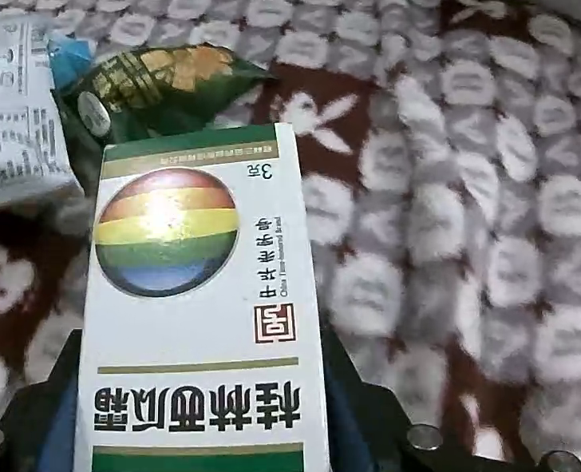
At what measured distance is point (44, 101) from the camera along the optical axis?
0.590ft

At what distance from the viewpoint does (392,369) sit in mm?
148

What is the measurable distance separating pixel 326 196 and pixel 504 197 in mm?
71

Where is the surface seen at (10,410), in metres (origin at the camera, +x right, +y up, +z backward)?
(-0.050, -0.033, -0.076)

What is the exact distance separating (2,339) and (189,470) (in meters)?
0.113

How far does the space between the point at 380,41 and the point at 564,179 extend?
0.359ft

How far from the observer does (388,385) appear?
145 millimetres

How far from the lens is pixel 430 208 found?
0.162 metres

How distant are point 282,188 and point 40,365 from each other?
108 mm

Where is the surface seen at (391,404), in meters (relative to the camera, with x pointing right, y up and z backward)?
(0.020, -0.032, -0.090)

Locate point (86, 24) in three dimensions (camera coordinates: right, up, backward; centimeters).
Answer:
(-11.4, 12.3, -24.8)

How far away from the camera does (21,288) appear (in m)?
0.165

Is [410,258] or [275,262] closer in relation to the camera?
[275,262]

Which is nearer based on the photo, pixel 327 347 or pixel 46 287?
pixel 327 347

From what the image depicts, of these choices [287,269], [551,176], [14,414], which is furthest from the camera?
[551,176]

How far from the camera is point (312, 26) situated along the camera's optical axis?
235 mm

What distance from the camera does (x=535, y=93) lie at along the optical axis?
20.1 cm

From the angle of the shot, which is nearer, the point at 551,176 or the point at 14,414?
the point at 14,414

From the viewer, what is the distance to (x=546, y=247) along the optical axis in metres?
0.166

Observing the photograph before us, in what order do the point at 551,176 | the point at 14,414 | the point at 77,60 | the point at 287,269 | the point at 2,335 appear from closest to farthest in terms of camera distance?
the point at 14,414 < the point at 287,269 < the point at 2,335 < the point at 551,176 < the point at 77,60

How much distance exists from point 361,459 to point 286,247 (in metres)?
0.045

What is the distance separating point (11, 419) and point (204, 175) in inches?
2.67

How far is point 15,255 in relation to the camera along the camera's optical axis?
0.564 feet
